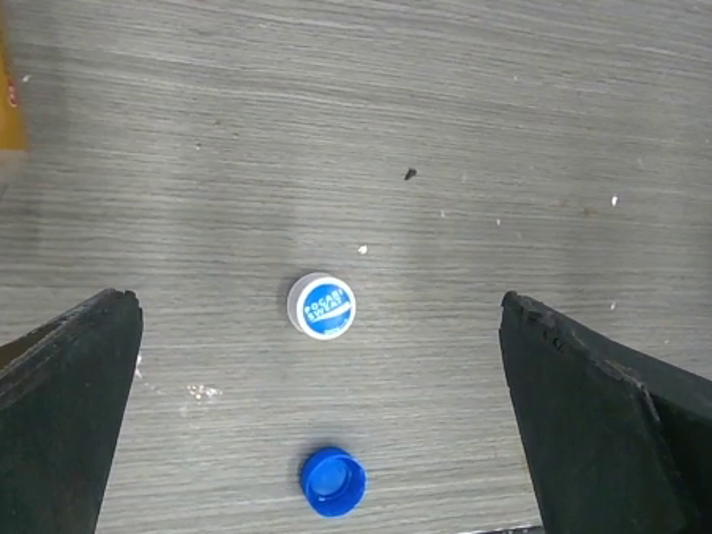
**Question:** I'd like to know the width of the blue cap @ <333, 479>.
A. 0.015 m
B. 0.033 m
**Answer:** B.

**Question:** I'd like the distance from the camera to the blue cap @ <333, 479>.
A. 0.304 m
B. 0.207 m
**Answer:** A.

